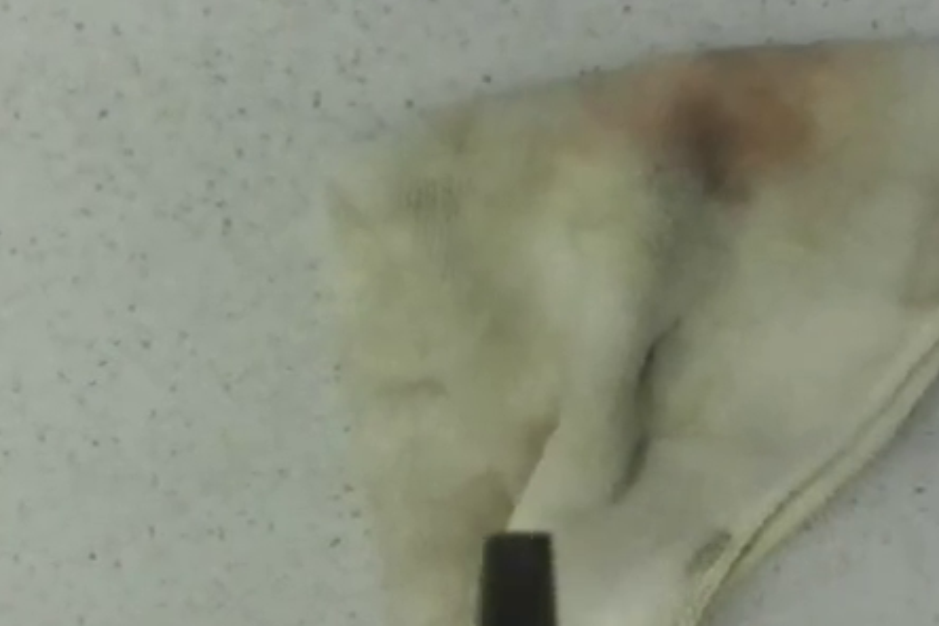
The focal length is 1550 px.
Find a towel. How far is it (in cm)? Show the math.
Position in the image: (682, 254)
Edges: (510, 94), (896, 430)
Span in the image = √((896 − 510)² + (430 − 94)²) = 512 px
Physical span ≈ 13.0 cm
Distance = focal length × physical span ÷ span in the image = 1550 × 13.0 ÷ 512 = 39.4 cm
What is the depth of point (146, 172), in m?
0.36
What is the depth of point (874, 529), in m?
0.41
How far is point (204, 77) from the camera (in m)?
0.35
